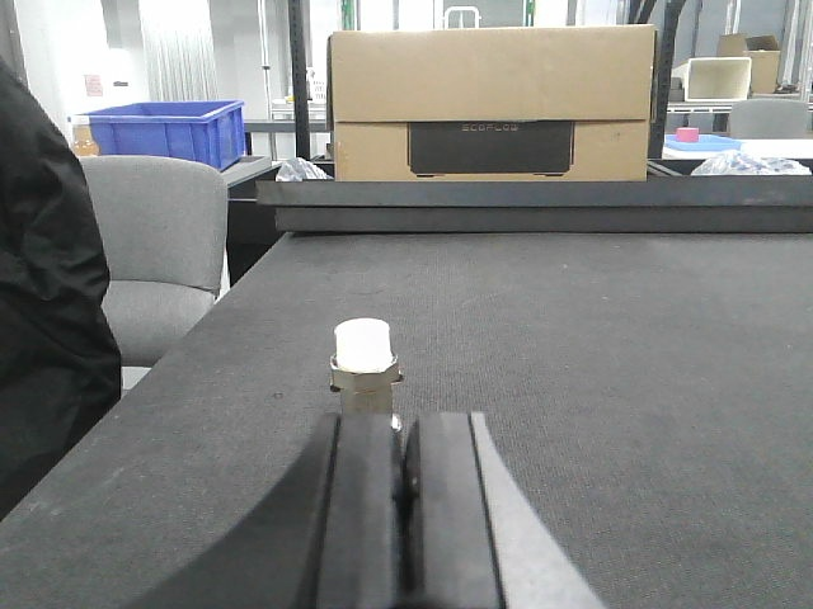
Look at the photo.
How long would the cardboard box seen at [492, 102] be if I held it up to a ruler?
46.4 cm
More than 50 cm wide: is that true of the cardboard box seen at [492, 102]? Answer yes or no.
no
